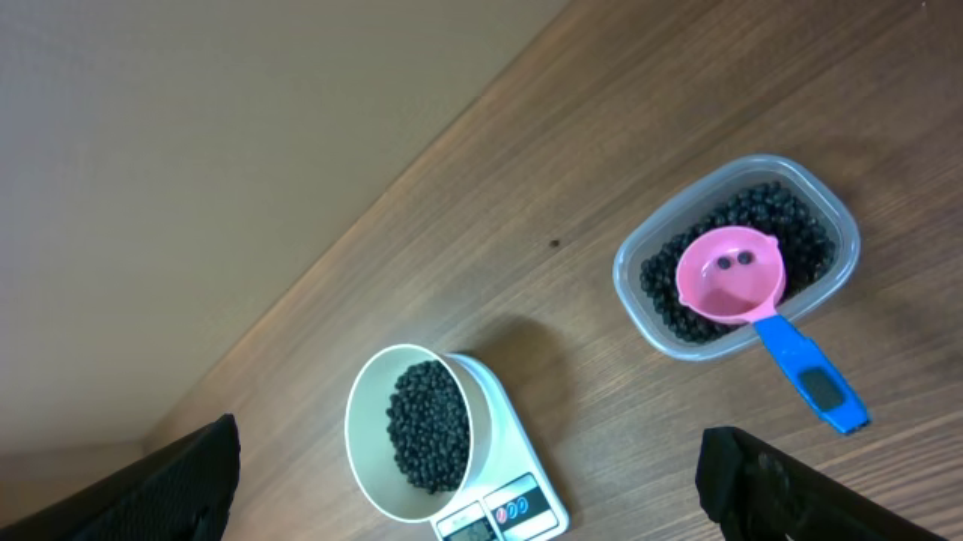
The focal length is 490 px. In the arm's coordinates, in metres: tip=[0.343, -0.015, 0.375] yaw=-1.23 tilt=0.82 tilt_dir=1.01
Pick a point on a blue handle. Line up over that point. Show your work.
Blue handle: pixel (817, 380)
Where the gripper would land: (730, 380)
Error right in the picture: about 0.061 m
Error up in the picture: about 0.004 m
Picture right, in the arm's axes = (cos(yaw), sin(yaw)) = (cos(-1.23), sin(-1.23)) = (0.334, -0.942)
Picture up, in the arm's axes = (-sin(yaw), cos(yaw)) = (0.942, 0.334)
Move = error right * picture right + error up * picture up = 0.061 * (0.334, -0.942) + 0.004 * (0.942, 0.334) = (0.024, -0.056) m
New position = tip + move = (0.343, -0.015) + (0.024, -0.056) = (0.367, -0.071) m
Distance to move = sqrt(0.024^2 + (-0.056)^2) = 0.061 m
Already lined up (within 0.02 m)? 0.061 >= 0.02, so no
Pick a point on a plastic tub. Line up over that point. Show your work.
Plastic tub: pixel (760, 167)
Where the gripper would land: (730, 380)
Error right in the picture: about 0.041 m
Error up in the picture: about 0.157 m
Picture right, in the arm's axes = (cos(yaw), sin(yaw)) = (cos(-1.23), sin(-1.23)) = (0.334, -0.942)
Picture up, in the arm's axes = (-sin(yaw), cos(yaw)) = (0.942, 0.334)
Move = error right * picture right + error up * picture up = 0.041 * (0.334, -0.942) + 0.157 * (0.942, 0.334) = (0.162, 0.014) m
New position = tip + move = (0.343, -0.015) + (0.162, 0.014) = (0.505, -0.001) m
Distance to move = sqrt(0.162^2 + 0.014^2) = 0.163 m
Already lined up (within 0.02 m)? 0.163 >= 0.02, so no
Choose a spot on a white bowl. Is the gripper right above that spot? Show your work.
White bowl: pixel (402, 501)
Where the gripper would land: (730, 380)
Error right in the picture: about -0.298 m
Error up in the picture: about -0.125 m
Picture right, in the arm's axes = (cos(yaw), sin(yaw)) = (cos(-1.23), sin(-1.23)) = (0.334, -0.942)
Picture up, in the arm's axes = (-sin(yaw), cos(yaw)) = (0.942, 0.334)
Move = error right * picture right + error up * picture up = -0.298 * (0.334, -0.942) + (-0.125) * (0.942, 0.334) = (-0.217, 0.239) m
New position = tip + move = (0.343, -0.015) + (-0.217, 0.239) = (0.126, 0.224) m
Distance to move = sqrt((-0.217)^2 + 0.239^2) = 0.323 m
Lined up (within 0.02 m)? 0.323 >= 0.02, so no
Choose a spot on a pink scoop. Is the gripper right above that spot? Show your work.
Pink scoop: pixel (730, 290)
Where the gripper would land: (730, 380)
Error right in the picture: about 0.011 m
Error up in the picture: about 0.072 m
Picture right, in the arm's axes = (cos(yaw), sin(yaw)) = (cos(-1.23), sin(-1.23)) = (0.334, -0.942)
Picture up, in the arm's axes = (-sin(yaw), cos(yaw)) = (0.942, 0.334)
Move = error right * picture right + error up * picture up = 0.011 * (0.334, -0.942) + 0.072 * (0.942, 0.334) = (0.071, 0.014) m
New position = tip + move = (0.343, -0.015) + (0.071, 0.014) = (0.414, -0.001) m
Distance to move = sqrt(0.071^2 + 0.014^2) = 0.072 m
Lined up (within 0.02 m)? 0.072 >= 0.02, so no
